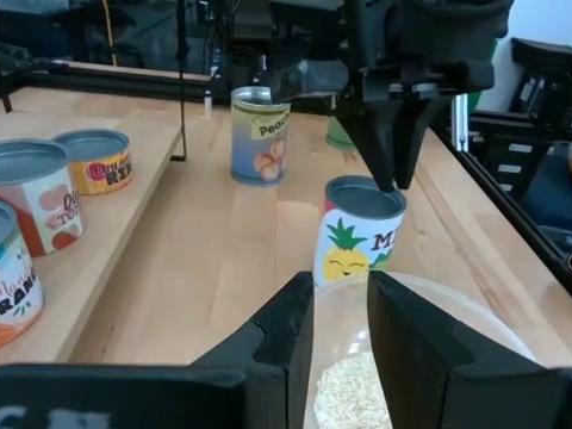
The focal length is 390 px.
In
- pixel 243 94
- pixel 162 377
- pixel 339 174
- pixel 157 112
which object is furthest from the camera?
pixel 157 112

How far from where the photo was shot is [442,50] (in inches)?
10.10

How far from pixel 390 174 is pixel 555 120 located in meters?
0.602

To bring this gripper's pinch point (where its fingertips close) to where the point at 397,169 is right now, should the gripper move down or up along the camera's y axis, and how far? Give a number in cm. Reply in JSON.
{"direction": "up", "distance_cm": 5.7}

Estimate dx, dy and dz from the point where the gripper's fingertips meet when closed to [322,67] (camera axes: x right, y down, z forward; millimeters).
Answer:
(8, -112, 132)

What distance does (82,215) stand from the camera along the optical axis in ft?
0.957

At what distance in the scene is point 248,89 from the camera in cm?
44.4

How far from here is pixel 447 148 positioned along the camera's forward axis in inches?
24.75

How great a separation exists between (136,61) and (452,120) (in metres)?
3.241

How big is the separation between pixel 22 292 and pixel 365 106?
9.22 inches

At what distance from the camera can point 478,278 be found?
0.357m

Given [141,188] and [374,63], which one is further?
[141,188]

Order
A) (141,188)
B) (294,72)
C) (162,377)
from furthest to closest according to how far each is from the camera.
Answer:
(141,188) → (294,72) → (162,377)

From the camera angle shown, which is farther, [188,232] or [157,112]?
[157,112]

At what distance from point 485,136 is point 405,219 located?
407 millimetres

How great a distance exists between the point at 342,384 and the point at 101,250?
186 millimetres

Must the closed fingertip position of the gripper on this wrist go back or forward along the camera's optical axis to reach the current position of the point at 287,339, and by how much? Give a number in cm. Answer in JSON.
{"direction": "back", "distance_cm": 4.2}

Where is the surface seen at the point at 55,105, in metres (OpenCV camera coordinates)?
(-0.354, -0.168, 0.607)

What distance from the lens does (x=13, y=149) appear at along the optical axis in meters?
0.269

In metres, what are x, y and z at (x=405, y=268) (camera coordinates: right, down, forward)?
(0.113, 0.051, 0.359)

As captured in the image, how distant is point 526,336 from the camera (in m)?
0.302

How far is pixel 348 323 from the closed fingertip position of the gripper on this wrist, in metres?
0.175

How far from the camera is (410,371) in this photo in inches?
2.80

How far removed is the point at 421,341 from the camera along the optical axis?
0.066m

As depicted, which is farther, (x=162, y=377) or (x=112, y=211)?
(x=112, y=211)

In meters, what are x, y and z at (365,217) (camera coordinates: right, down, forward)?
(0.057, 0.002, 0.276)

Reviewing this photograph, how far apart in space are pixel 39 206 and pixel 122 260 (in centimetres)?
9.6
